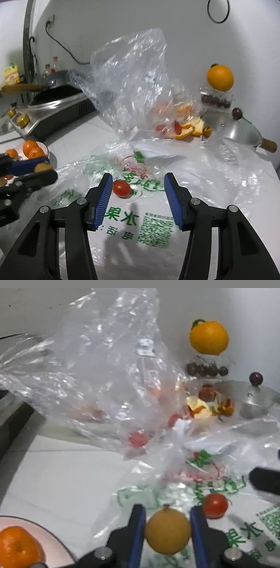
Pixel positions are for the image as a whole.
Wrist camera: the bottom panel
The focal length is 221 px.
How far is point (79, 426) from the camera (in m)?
0.324
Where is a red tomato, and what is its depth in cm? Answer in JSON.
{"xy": [215, 506], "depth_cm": 21.2}
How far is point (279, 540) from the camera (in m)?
0.195
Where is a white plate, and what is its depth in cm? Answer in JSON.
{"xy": [49, 541], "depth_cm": 15.0}
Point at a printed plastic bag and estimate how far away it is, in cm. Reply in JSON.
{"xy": [239, 538], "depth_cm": 20.1}
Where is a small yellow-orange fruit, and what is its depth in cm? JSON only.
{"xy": [167, 531], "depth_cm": 10.9}
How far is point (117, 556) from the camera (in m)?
0.078
